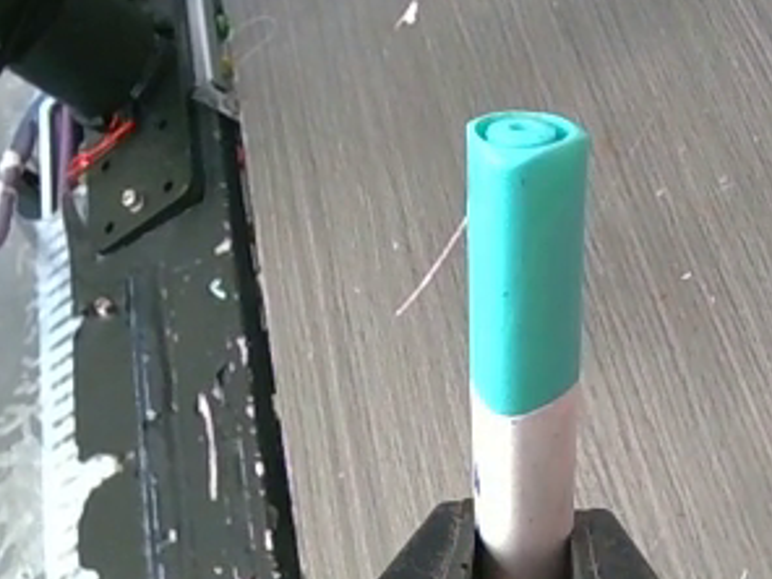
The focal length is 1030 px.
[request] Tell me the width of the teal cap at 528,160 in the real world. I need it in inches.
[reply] Around 0.5 inches.
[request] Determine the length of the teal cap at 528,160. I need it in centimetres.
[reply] Around 3.1 centimetres.
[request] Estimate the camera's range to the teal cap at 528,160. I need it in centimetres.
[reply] Around 9.7 centimetres.
